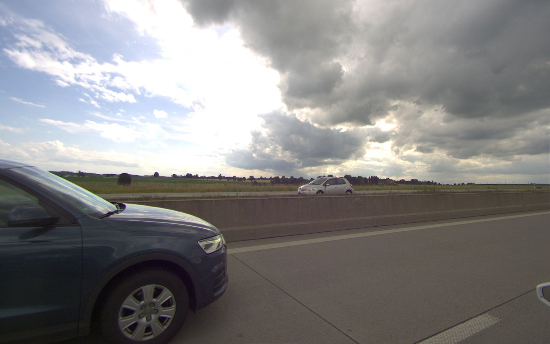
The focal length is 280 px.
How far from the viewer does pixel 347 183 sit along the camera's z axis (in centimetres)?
2012

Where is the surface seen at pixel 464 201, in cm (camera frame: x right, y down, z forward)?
(764, 109, 1150)

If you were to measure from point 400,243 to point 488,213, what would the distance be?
812 centimetres

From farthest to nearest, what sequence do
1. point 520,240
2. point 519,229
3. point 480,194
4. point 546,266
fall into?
point 480,194, point 519,229, point 520,240, point 546,266

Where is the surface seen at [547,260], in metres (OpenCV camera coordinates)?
(4.94, 1.52, 5.16)

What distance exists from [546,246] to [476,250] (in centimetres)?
199

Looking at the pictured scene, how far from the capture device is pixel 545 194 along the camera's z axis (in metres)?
15.9

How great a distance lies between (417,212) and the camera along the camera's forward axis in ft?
32.0

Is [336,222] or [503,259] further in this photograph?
[336,222]

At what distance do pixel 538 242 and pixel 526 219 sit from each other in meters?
4.65

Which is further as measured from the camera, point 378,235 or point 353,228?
point 353,228

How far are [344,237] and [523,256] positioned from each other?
3.38m

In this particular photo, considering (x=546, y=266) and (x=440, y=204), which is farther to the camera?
(x=440, y=204)

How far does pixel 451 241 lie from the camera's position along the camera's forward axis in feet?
21.3

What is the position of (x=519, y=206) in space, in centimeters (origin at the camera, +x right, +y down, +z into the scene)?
(1193, 154, 1389)

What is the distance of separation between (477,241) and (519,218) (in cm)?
574

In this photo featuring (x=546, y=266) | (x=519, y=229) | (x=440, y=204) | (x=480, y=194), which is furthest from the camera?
(x=480, y=194)

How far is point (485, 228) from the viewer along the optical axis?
8.35 metres

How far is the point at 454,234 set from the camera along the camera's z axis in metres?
7.34

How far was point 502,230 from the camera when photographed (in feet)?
26.5

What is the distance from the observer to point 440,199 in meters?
10.6

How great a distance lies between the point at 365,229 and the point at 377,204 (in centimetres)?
130

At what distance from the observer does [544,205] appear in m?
15.5
